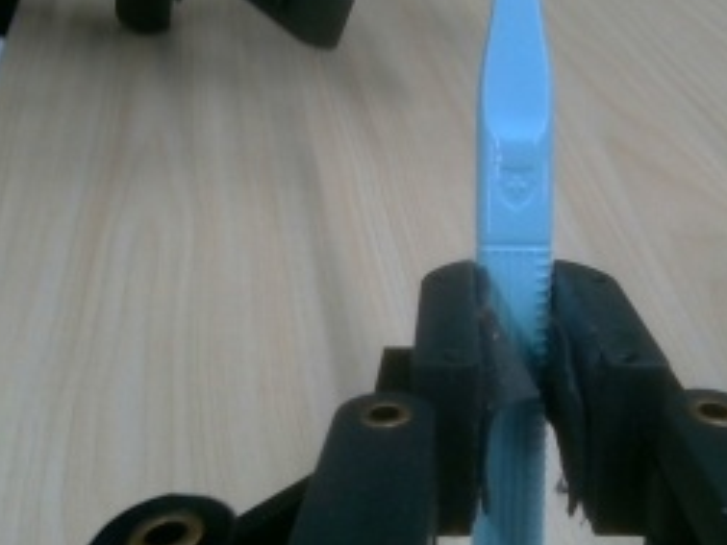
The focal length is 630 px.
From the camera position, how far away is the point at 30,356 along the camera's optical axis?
7.65 inches

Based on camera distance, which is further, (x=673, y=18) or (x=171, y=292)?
(x=673, y=18)

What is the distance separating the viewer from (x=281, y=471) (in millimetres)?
164

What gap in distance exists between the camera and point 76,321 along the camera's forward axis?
202 millimetres

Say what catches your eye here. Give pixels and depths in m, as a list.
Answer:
- light-blue toothbrush [509,160]: 0.080 m

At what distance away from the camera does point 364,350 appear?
186mm

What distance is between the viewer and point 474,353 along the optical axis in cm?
7.1

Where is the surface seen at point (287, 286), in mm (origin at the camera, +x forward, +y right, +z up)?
(205, -23, -5)

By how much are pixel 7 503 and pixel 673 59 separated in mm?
303

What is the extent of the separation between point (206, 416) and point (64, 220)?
3.87 inches

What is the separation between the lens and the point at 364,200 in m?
0.228

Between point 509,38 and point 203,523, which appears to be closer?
point 203,523

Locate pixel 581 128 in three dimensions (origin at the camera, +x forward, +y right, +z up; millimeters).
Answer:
(248, 90, 60)

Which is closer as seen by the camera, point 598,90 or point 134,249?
point 134,249

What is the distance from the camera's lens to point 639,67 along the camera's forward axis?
0.275 meters

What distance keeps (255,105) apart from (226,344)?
0.120 m

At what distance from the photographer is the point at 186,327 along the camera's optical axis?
197 mm
